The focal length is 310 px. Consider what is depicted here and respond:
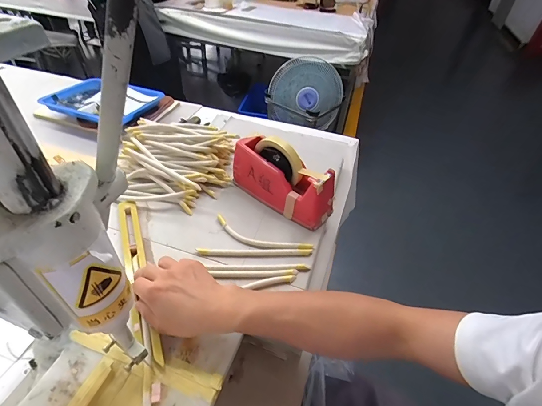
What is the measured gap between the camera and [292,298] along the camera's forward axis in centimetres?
39.4

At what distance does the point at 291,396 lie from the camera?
1.362 feet

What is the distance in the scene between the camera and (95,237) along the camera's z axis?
22.1 centimetres

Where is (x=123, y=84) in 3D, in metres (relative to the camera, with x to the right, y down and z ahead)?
(-0.104, -0.084, 0.220)

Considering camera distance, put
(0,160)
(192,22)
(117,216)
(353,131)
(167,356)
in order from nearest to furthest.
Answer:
1. (0,160)
2. (167,356)
3. (117,216)
4. (192,22)
5. (353,131)

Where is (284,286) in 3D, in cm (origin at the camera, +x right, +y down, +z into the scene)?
(2.1, 12.5, 46.3)

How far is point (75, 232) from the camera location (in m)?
0.20

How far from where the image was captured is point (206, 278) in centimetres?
39.6

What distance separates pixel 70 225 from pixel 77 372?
0.902 ft

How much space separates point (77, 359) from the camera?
1.236 ft

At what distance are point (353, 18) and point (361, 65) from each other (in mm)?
303

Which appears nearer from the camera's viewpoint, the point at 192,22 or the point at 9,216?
the point at 9,216

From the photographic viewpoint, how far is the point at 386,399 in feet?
1.90

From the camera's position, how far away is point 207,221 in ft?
1.81

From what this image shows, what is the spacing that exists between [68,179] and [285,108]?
152.1 cm

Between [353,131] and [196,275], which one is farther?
[353,131]

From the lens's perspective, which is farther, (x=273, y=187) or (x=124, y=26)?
(x=273, y=187)

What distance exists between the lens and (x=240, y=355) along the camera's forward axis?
445 mm

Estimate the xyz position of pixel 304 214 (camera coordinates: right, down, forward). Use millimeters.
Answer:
(59, 20, 538)

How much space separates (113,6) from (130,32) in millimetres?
15

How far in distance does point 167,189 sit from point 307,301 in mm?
334

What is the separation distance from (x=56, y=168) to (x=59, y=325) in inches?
4.90

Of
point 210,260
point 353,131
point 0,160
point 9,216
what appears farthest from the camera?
point 353,131
